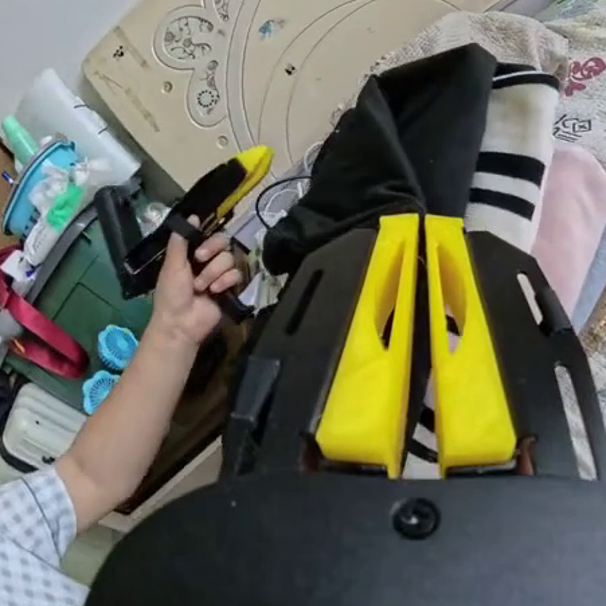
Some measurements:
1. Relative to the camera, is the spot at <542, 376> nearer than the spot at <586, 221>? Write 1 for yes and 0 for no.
1
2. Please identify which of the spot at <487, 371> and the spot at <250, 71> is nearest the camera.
the spot at <487, 371>
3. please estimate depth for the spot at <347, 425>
2.7 inches
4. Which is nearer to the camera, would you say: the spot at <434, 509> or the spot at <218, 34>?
the spot at <434, 509>
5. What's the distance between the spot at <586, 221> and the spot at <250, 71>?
32.6 inches
